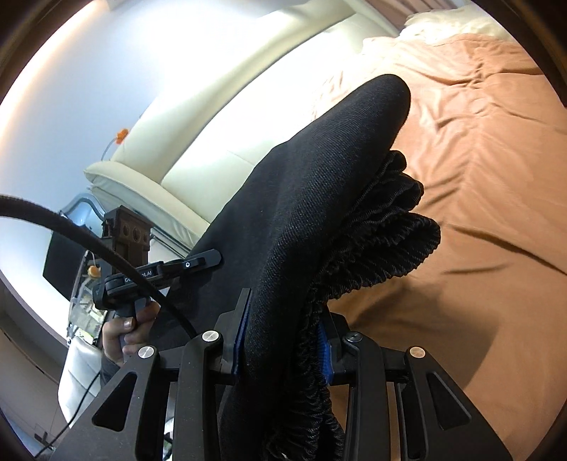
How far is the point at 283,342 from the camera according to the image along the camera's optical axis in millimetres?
82

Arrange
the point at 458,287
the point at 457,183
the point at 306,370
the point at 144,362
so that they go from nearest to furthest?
the point at 144,362 → the point at 306,370 → the point at 458,287 → the point at 457,183

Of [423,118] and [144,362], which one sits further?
[423,118]

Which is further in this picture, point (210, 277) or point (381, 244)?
point (210, 277)

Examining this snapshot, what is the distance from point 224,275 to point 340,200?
0.130 meters

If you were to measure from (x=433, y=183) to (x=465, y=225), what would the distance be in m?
0.087

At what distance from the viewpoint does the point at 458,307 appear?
163 millimetres

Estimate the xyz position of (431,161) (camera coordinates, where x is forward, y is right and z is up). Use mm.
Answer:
(280, 239, 125)

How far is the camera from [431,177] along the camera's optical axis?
0.908ft

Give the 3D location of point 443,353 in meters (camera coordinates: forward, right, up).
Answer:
(0.144, 0.147, -0.103)

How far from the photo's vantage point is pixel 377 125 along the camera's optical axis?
78 millimetres

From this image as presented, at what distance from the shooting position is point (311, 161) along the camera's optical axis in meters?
0.085

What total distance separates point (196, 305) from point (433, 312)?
235 mm

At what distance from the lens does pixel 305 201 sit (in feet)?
0.267

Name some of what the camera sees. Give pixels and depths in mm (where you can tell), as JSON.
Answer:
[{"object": "black cable", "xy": [88, 241]}, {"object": "cream padded headboard", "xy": [230, 134]}, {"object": "pants", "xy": [319, 198], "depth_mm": 80}, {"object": "bed", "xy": [478, 177]}, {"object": "ribbed elastic waistband", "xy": [383, 233], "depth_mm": 105}]

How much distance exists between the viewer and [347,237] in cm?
9.7

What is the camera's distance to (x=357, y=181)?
8.2cm

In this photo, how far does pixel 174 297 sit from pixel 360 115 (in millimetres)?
210
